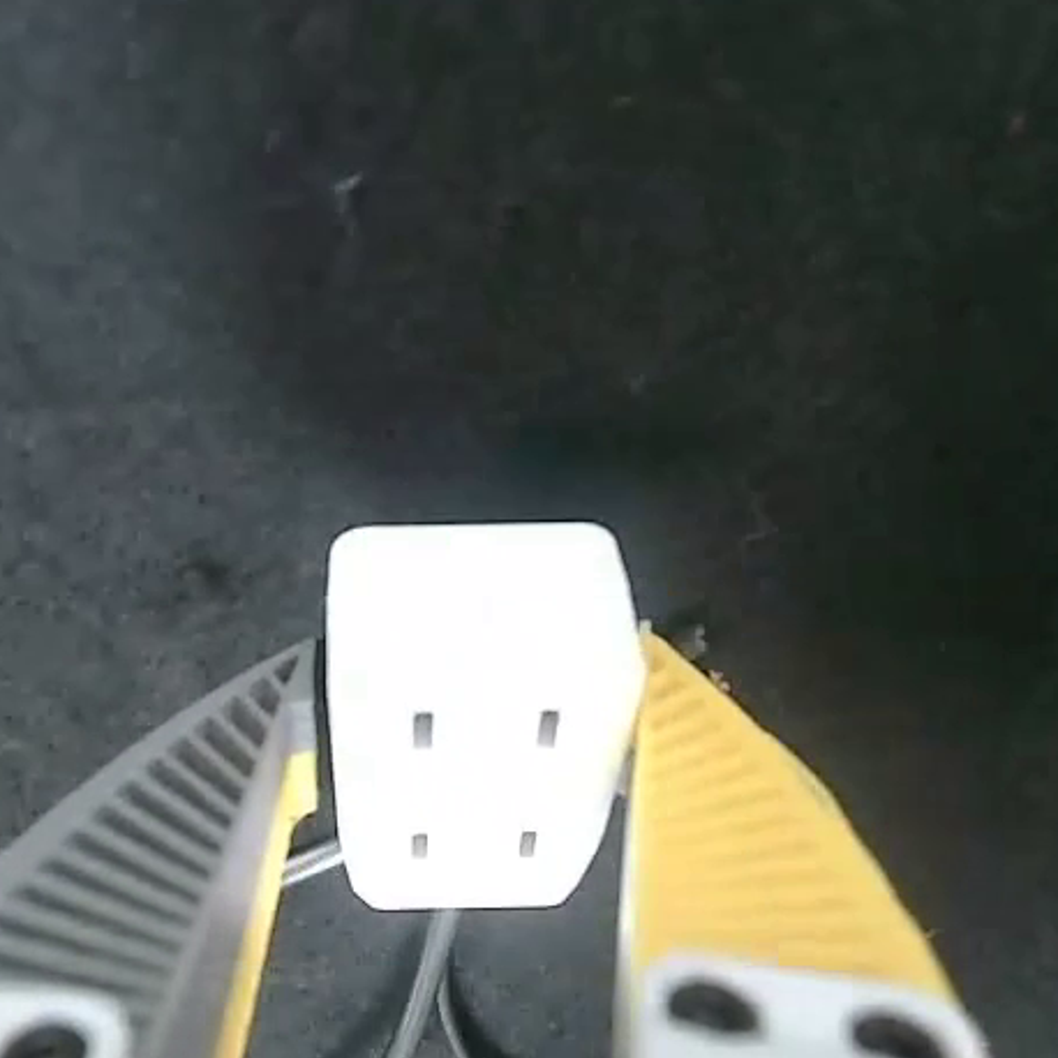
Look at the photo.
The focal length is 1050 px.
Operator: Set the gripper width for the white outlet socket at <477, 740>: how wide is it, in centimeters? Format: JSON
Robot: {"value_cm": 3}
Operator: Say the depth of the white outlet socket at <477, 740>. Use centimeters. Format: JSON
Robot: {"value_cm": 11}
